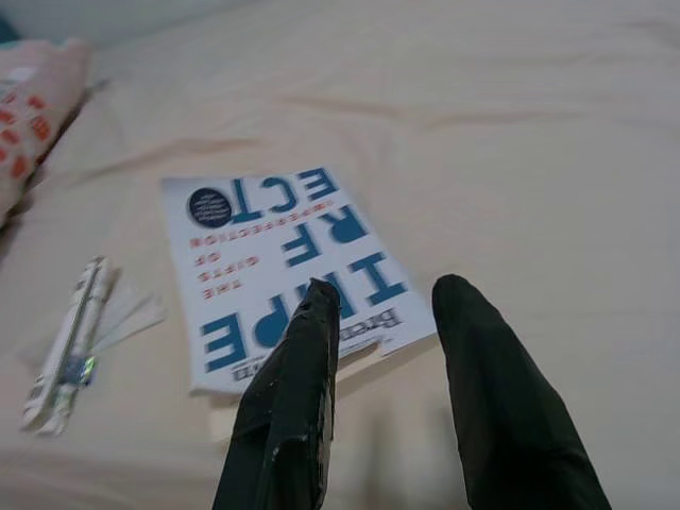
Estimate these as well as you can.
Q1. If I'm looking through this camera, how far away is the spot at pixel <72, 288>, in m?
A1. 0.407 meters.

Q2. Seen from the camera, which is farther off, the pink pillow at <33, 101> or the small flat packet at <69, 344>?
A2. The pink pillow.

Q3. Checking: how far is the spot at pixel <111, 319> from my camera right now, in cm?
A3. 35.8 centimeters.

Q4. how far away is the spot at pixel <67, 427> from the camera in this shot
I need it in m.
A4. 0.307 meters.

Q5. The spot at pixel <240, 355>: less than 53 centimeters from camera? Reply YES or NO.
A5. YES.

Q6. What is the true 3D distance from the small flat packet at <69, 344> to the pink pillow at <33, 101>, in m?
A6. 0.473 meters.

